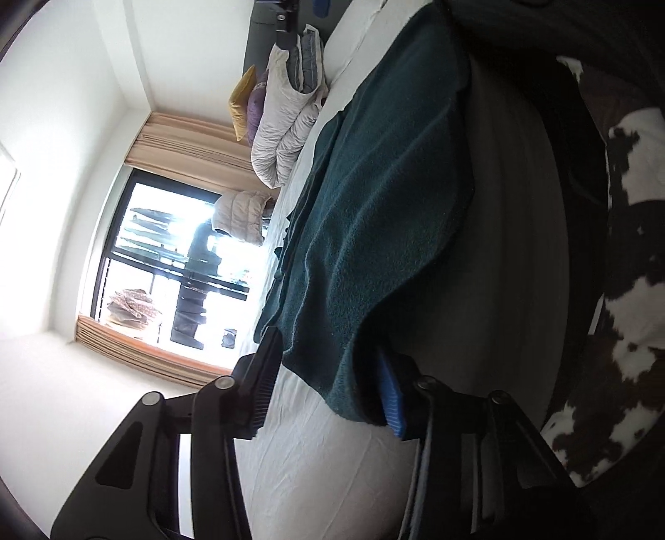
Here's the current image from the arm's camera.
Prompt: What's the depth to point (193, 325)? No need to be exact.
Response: 120 inches

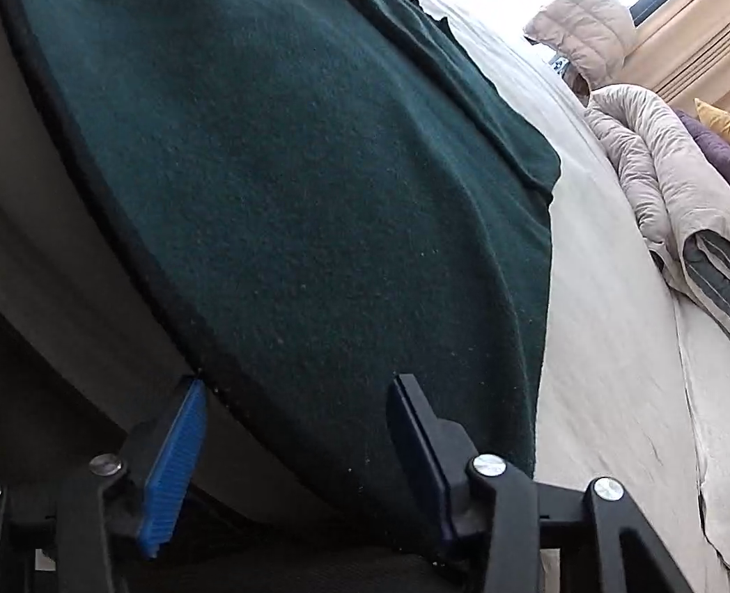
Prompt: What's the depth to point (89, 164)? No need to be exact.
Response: 4 inches

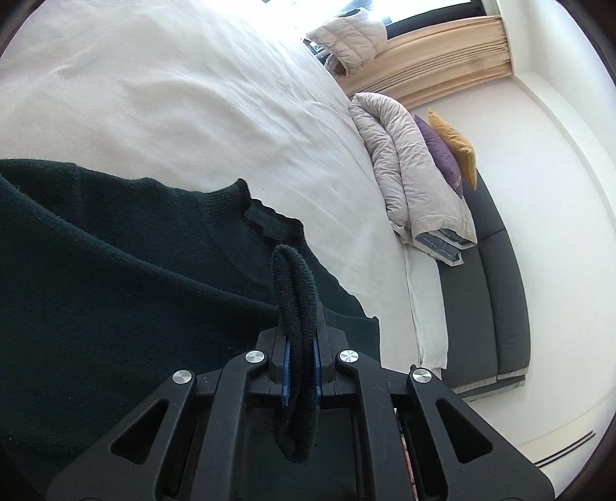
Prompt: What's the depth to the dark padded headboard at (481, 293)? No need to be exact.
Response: 40 inches

